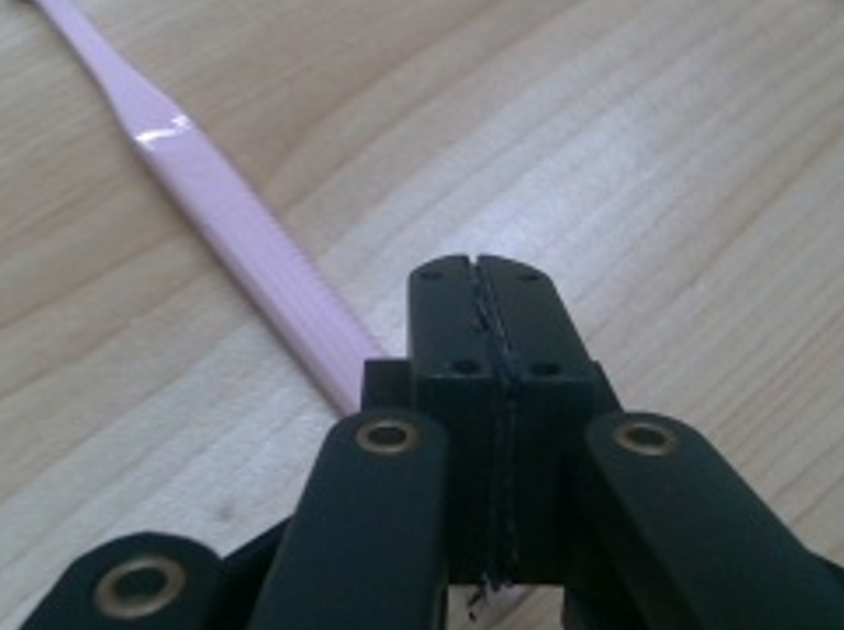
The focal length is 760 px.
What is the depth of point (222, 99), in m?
0.158
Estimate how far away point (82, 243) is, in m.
0.144
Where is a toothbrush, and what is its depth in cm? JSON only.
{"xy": [208, 211], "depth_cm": 14.6}
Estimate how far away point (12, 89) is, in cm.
15.6
